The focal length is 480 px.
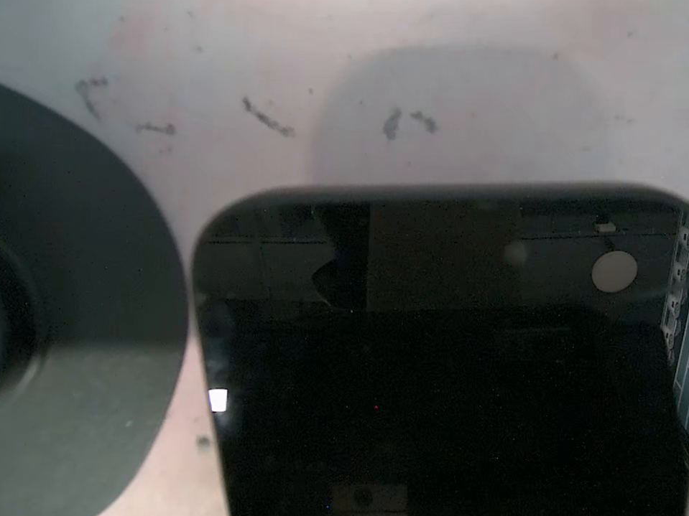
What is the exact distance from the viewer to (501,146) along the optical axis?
83 mm

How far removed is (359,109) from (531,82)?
31 mm

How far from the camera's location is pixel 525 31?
79 millimetres

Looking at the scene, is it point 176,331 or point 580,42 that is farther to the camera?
point 176,331

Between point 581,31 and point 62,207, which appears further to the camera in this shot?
point 62,207

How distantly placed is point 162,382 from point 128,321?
0.040ft

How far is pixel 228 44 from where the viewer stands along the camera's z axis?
91 mm

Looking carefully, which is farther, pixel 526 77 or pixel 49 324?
pixel 49 324

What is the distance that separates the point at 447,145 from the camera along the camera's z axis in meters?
0.085

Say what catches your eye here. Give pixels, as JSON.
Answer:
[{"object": "black phone", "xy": [447, 344]}]

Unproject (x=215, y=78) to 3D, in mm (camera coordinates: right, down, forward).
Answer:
(-21, -29, 92)

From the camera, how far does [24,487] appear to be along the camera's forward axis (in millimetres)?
112

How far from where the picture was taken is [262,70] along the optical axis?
9.0 cm

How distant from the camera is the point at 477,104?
0.083 meters

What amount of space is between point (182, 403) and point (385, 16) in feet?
0.253

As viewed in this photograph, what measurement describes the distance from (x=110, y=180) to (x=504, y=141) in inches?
2.78

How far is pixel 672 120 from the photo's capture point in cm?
7.5

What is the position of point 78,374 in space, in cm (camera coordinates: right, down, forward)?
(-4.7, 2.1, 10.5)
